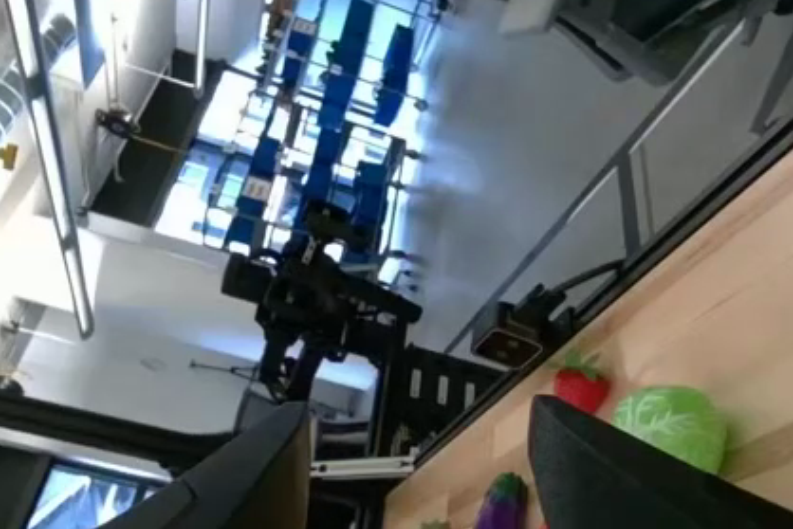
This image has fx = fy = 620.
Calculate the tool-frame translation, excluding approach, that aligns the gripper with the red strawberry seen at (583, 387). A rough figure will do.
13 cm to the right, 12 cm down
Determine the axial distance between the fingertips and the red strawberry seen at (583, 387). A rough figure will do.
Around 25 cm
